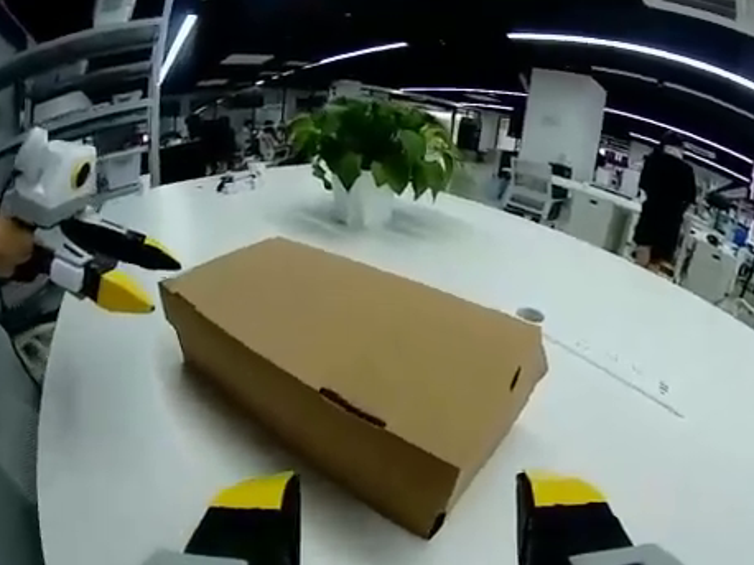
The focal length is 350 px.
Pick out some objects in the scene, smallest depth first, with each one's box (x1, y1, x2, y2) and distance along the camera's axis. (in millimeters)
brown cardboard box: [161, 239, 547, 537], 180 mm
green potted plant: [288, 99, 458, 227], 610 mm
white office chair: [504, 160, 566, 226], 2997 mm

